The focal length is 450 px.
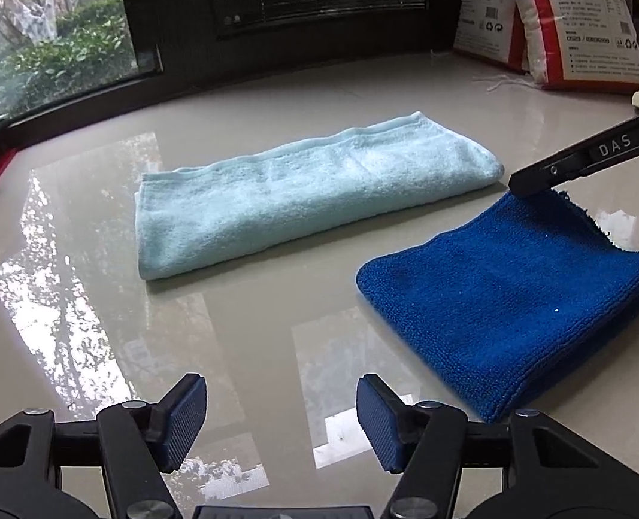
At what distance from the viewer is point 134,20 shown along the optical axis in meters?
0.71

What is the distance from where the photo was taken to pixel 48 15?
2.172 feet

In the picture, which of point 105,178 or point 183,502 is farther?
point 105,178

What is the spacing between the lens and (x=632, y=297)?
0.704ft

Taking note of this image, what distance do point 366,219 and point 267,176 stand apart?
0.10 meters

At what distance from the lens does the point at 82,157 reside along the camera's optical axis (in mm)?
588

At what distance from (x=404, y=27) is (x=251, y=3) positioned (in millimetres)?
343

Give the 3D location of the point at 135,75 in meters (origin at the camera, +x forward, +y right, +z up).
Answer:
(0.782, -0.355, 0.366)

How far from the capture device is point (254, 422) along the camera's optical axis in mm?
204

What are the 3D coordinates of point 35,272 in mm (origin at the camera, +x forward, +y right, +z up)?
(337, -247, -9)

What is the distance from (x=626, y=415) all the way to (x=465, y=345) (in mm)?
97

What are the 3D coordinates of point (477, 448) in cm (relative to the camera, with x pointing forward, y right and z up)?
(9.1, 3.6, -4.2)

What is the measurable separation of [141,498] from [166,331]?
21.3 centimetres

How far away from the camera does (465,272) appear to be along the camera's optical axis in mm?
260

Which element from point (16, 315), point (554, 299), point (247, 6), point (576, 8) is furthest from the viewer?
point (247, 6)

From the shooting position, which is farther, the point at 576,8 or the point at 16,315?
the point at 576,8

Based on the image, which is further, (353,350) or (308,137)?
(308,137)

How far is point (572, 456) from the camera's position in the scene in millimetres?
73

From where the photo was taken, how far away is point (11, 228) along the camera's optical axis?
1.392 ft

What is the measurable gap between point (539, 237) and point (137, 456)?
28.3cm

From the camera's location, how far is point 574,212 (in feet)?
0.92

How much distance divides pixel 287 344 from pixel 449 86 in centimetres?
58.1

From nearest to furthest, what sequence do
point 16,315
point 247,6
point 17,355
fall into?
point 17,355
point 16,315
point 247,6
